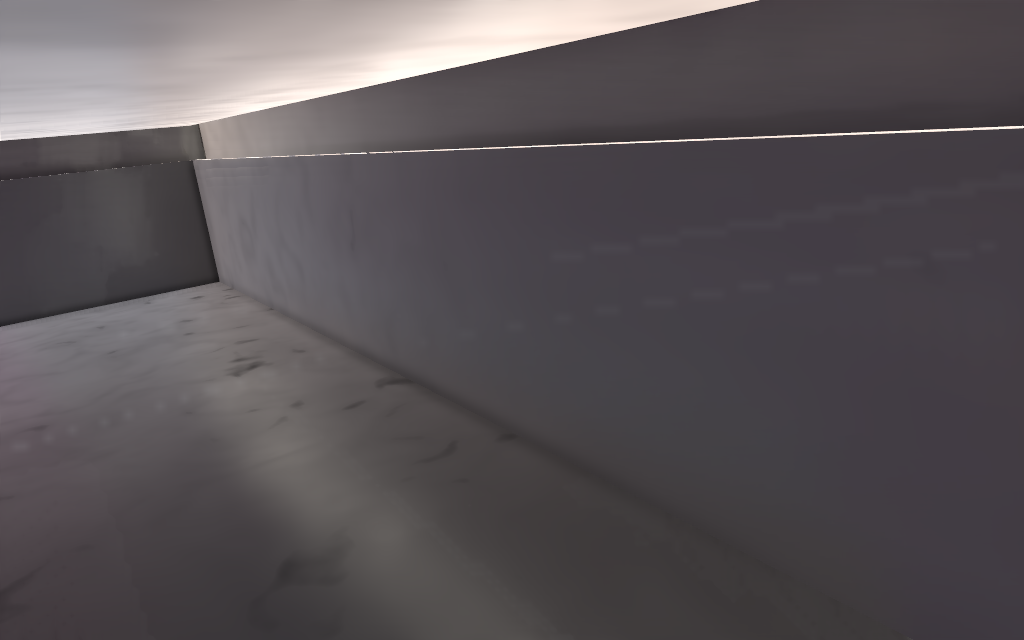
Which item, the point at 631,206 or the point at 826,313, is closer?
the point at 826,313

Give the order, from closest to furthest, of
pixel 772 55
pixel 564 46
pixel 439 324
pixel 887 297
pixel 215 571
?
pixel 887 297
pixel 772 55
pixel 215 571
pixel 564 46
pixel 439 324

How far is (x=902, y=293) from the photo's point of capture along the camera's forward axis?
0.392 feet

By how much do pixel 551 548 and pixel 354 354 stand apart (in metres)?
0.194

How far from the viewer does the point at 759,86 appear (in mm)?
153

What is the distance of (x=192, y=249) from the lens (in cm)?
53.9

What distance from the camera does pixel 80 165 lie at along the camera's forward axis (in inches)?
20.43

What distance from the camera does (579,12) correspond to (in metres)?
0.125

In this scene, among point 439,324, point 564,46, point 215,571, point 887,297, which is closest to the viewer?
point 887,297

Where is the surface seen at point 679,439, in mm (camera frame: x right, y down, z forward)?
(43, 31, 173)

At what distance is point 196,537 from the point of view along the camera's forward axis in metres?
0.194

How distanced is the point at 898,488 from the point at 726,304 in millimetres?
49

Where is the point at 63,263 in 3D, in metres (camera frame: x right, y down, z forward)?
(-0.325, -0.041, 0.489)

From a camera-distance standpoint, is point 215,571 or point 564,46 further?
point 564,46

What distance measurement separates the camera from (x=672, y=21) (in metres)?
0.167

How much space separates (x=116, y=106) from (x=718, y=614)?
25.8 centimetres

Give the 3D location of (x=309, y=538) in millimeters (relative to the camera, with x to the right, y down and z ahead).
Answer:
(-56, 61, 188)

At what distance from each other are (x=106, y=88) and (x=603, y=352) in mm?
151

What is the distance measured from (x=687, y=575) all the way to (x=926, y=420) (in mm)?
65

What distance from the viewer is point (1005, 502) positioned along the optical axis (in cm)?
11.4

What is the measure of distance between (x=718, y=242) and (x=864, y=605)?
8.2cm

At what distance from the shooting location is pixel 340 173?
0.998 feet

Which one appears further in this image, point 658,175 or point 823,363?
point 658,175
